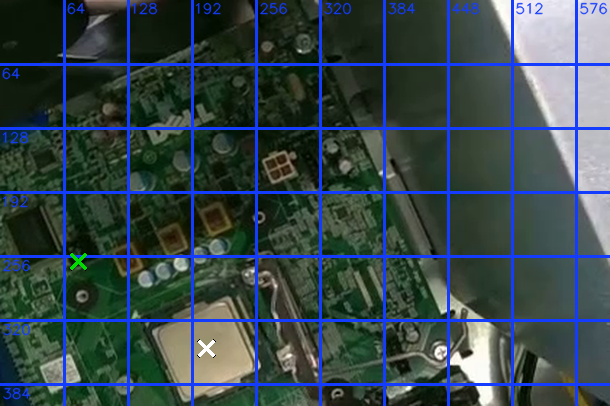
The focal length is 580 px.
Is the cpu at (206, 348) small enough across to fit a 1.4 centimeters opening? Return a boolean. False
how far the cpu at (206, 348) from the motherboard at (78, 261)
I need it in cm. 5.9 centimeters
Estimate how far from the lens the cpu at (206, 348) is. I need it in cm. 21.7 centimeters
